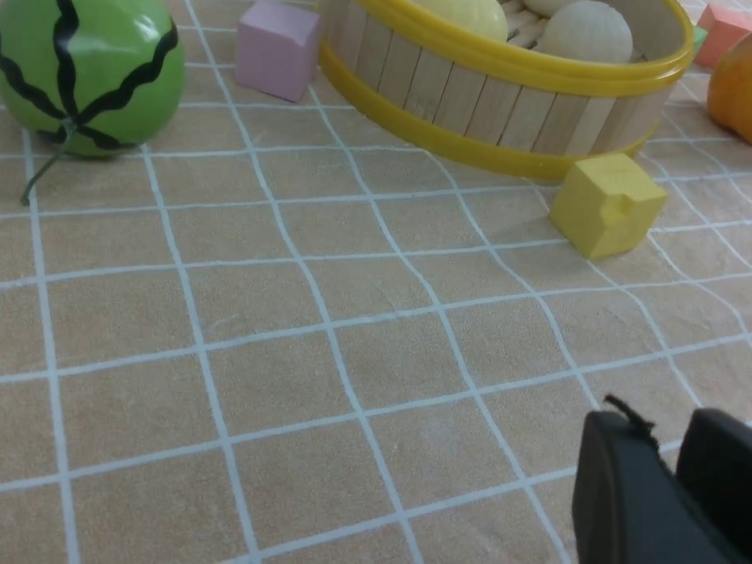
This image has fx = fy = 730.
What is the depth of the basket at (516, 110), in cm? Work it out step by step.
True size ≈ 18.1 cm
Opposite edges: (329, 80), (676, 80)
Apparent size = 676 − 329 = 347 px
Depth = focal length × true size ÷ apparent size = 730 × 18.1 ÷ 347 = 38.1 cm
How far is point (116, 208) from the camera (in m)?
0.291
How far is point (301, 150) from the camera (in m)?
0.350
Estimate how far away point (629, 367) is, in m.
0.299
